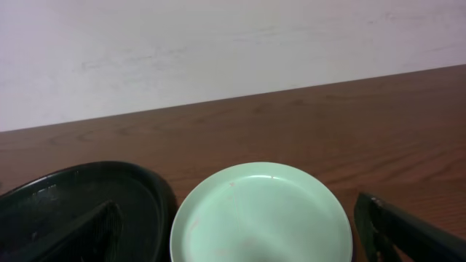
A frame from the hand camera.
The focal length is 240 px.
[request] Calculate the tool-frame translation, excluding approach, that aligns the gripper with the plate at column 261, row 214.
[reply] right: 1.4 inches, down: 5.5 inches
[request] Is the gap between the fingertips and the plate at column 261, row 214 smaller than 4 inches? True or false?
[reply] false
